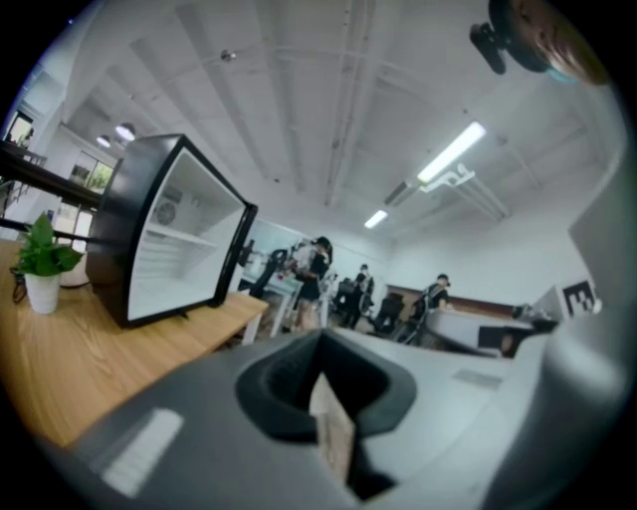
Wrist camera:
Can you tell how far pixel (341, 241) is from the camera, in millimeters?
5125 millimeters

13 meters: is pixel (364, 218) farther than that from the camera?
no

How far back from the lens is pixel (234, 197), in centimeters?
48.9 centimeters

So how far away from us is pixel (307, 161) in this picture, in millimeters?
3397 millimeters

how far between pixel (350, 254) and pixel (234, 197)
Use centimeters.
480.1 centimeters

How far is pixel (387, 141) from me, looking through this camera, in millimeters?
2082 millimeters

